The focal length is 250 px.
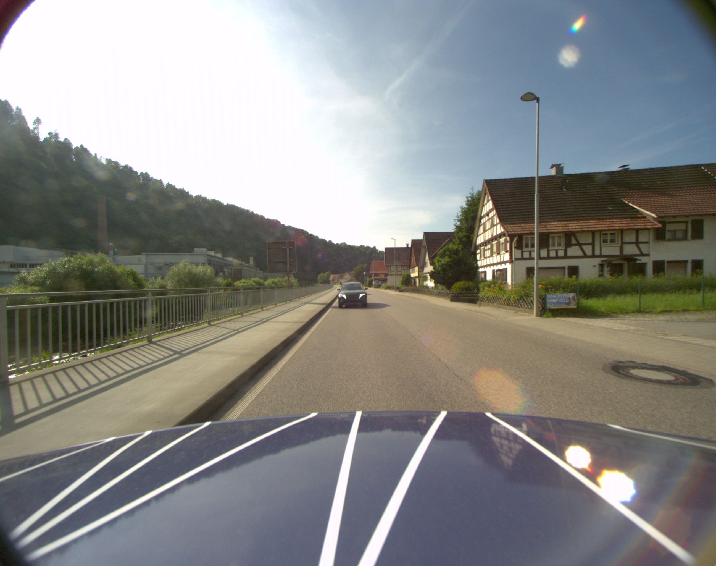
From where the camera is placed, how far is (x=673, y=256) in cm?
1658

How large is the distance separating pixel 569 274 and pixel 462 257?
280 inches

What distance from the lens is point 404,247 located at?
6647cm

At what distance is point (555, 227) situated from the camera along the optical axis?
701 inches

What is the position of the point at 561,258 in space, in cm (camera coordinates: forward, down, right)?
(1766, -191, 1419)

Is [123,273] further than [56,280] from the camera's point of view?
Yes

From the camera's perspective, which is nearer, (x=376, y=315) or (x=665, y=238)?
(x=376, y=315)

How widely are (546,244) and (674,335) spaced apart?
517 inches

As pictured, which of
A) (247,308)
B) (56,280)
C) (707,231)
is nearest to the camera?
(247,308)

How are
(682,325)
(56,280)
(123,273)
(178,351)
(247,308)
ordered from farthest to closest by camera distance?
1. (123,273)
2. (56,280)
3. (247,308)
4. (682,325)
5. (178,351)

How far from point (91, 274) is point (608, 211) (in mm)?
54858

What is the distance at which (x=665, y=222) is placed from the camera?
1667cm

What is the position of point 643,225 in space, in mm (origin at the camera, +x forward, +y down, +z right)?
(16721, -3972, 18911)

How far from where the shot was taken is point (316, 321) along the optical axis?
11.3m

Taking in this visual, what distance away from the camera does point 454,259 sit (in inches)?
830

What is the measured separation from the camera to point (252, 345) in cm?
626

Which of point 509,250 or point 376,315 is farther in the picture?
point 509,250

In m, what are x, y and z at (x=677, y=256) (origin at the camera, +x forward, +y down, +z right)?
(16.55, -1.93, 20.93)

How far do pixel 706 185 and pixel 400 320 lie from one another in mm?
26545

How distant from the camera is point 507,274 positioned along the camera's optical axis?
1901cm

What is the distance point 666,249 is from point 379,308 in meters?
19.4

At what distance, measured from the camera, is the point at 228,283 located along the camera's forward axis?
7856cm

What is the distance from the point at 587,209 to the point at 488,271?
8038 millimetres
